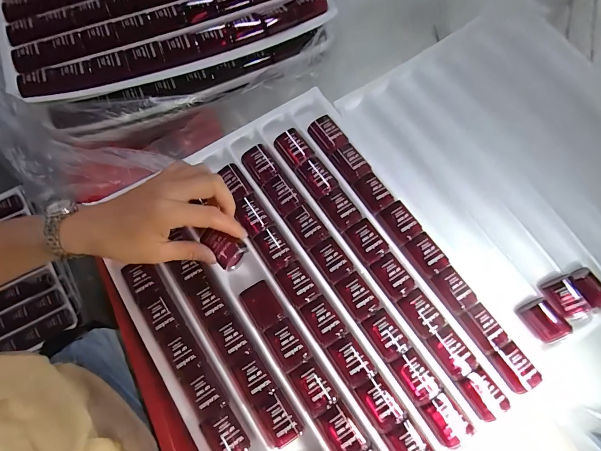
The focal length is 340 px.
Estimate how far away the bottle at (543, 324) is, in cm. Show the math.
Endpoints: (524, 302), (561, 339)
Real size: about 5.7 cm
Size in the image = sqrt((561 - 524)^2 + (339 - 302)^2) = 52 px
Distance = focal length * real size / size in the image = 340 * 5.7 / 52 = 37.3 cm
